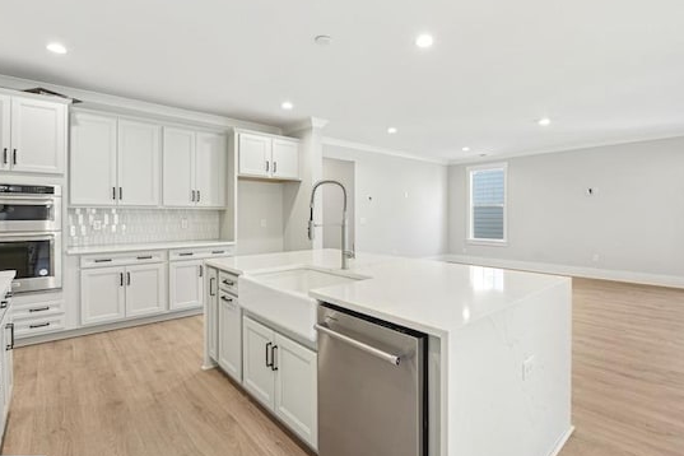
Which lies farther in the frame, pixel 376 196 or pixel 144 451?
pixel 376 196

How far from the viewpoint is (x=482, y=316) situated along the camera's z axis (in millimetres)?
1330

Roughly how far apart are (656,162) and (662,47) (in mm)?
4191

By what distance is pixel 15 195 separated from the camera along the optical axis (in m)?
3.45

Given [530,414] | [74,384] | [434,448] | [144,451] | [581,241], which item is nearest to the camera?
[434,448]

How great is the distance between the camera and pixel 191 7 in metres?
2.37

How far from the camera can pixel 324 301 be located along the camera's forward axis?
1.69 meters

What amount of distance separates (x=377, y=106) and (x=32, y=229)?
3.82 meters

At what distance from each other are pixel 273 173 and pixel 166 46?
7.81 feet

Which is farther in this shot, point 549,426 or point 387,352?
point 549,426

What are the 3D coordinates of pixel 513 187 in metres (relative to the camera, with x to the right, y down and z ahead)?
(3.84, -0.90, 7.89)

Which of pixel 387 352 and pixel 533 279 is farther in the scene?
pixel 533 279

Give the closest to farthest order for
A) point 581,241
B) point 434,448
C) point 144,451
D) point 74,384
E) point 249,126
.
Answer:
point 434,448 → point 144,451 → point 74,384 → point 249,126 → point 581,241

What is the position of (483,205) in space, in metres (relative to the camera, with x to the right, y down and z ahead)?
(3.43, -0.55, 8.61)

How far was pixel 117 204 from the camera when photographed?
4.19m

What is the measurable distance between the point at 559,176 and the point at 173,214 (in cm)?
700

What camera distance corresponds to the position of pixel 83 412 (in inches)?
95.8

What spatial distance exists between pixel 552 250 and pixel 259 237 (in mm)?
5820

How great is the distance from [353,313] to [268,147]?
402 cm

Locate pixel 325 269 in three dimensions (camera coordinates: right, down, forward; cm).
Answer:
(-11, 28, 250)

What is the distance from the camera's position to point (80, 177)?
398 cm

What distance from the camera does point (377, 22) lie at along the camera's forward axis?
2.49 metres

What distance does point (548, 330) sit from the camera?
1768 millimetres
